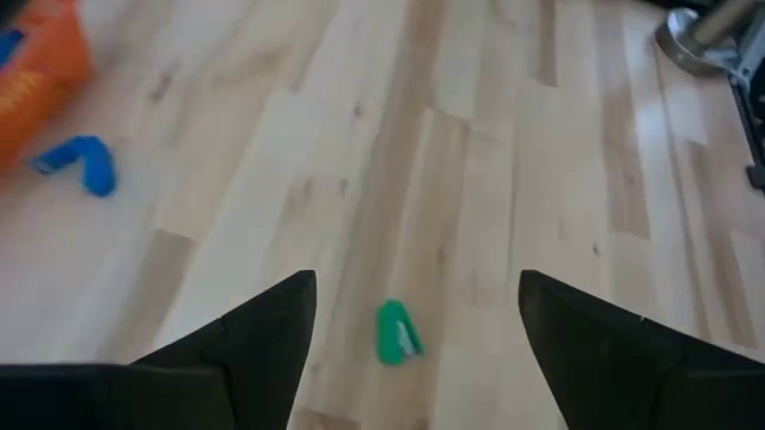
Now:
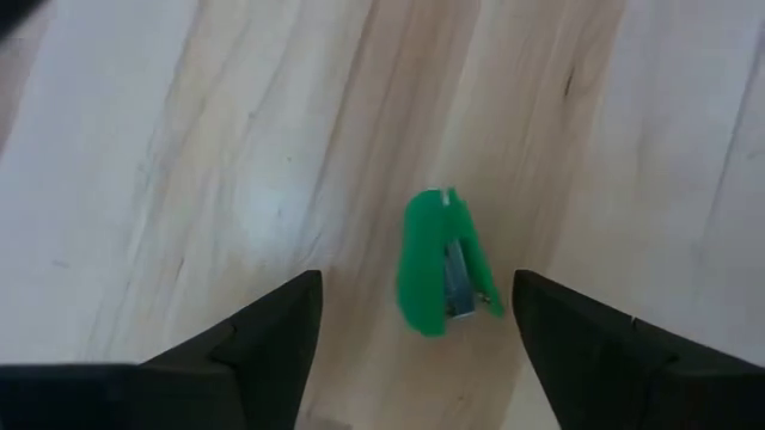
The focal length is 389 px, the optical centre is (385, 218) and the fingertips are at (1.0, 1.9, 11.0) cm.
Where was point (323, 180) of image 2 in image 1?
[338, 302]
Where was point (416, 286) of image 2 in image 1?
[387, 342]
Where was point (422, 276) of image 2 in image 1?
[389, 337]
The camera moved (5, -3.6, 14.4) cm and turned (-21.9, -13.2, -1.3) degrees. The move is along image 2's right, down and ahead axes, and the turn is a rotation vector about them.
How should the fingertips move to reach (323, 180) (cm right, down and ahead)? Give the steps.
Same point in image 1: (338, 302)
Lens distortion: small
With the camera's turn undone = (338, 302) rotated by (21.9, 13.2, 1.3) degrees = (429, 151)
Shift in x = 429 - 323 = 106 px
Pixels from centre = 429 - 385 = 44 px
Depth = (focal length · move right - pixels from centre · move ahead) / shift = (389 · 5 - 44 · 14.4) / 106 = (1945 - 633.6) / 106 = 1311.4 / 106 = 12.4 cm
Right of the camera = (x - centre x) · depth / focal length = (323 - 385) · 12.4 / 389 = -2.0 cm
Down from the camera = (y - centre y) · depth / focal length = (180 - 218) · 12.4 / 389 = -1.2 cm
Offset = (right, down, depth) - fingertips = (-2.0, -1.2, 12.4) - (1.0, 1.9, 11.0) = (-3.0, -3.1, 1.4) cm
If I closed now, would that point be between the fingertips? no
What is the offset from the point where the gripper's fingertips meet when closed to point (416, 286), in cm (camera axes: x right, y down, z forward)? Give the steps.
Same point in image 1: (387, 342)
Lens distortion: small
With the camera's turn undone = (387, 342) rotated by (21.9, 13.2, 1.3) degrees = (476, 191)
Shift in y = 191 - 286 = -95 px
Pixels from centre = 191 - 218 = -27 px
Depth = (focal length · move down - pixels from centre · move ahead) / shift = (389 · (-3.6) - (-27) · 14.4) / (-95) = (-1400.4 - (-388.8)) / (-95) = -1011.6 / (-95) = 10.6 cm
Right of the camera = (x - centre x) · depth / focal length = (416 - 385) · 10.6 / 389 = 0.8 cm
Down from the camera = (y - centre y) · depth / focal length = (286 - 218) · 10.6 / 389 = 1.9 cm
Offset = (right, down, depth) - fingertips = (0.8, 1.9, 10.6) - (1.0, 1.9, 11.0) = (-0.2, 0.0, -0.4) cm
If I closed now, would that point be between the fingertips? yes
